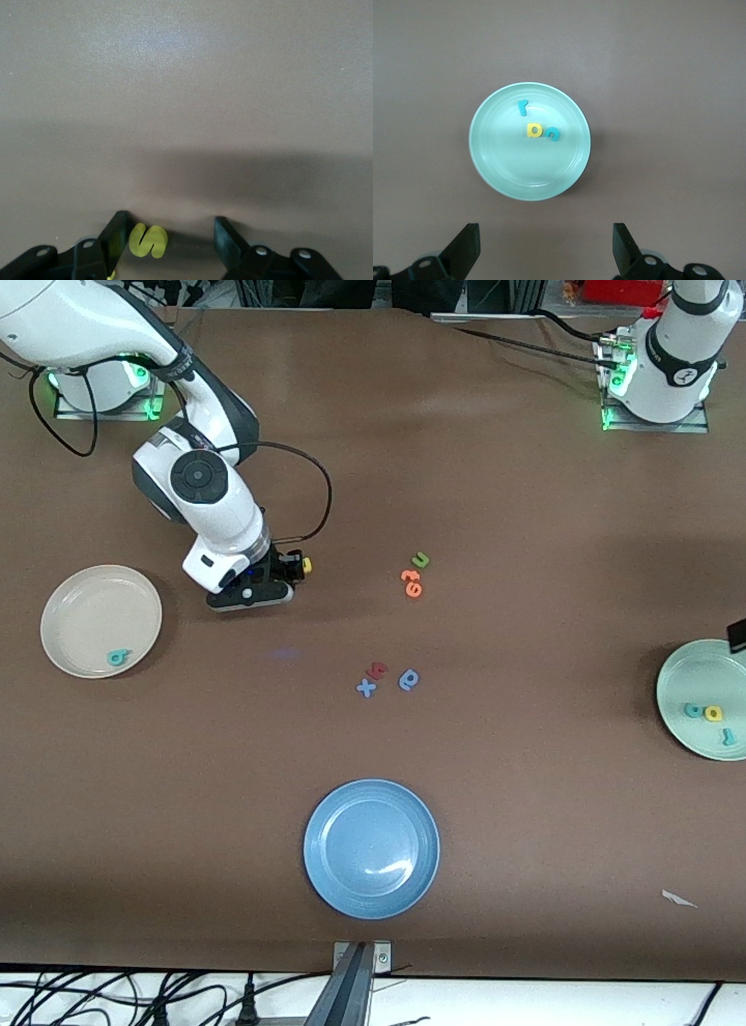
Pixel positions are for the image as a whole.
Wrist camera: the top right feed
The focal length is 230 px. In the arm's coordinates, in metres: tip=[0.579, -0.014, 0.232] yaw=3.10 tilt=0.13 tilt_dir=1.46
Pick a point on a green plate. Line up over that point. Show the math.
Green plate: at (530, 169)
Where the gripper would land: (556, 149)
Offset right in the image ≈ -0.047 m
Offset up in the image ≈ -0.035 m
Image right, in the arm's axes = (cos(yaw), sin(yaw)) = (cos(3.10), sin(3.10)) = (-0.999, 0.042)
Image up, in the arm's axes = (-sin(yaw), cos(yaw)) = (-0.042, -0.999)
Move = offset right × image right + offset up × image up = -0.047 × (-0.999, 0.042) + (-0.035) × (-0.042, -0.999) = (0.048, 0.033) m
Goal = tip + move = (0.579, -0.014) + (0.048, 0.033) = (0.627, 0.019) m
Length of the move = √(0.048² + 0.033²) = 0.058 m
Already lined up (within 0.02 m)? 0.058 ≥ 0.02, so no
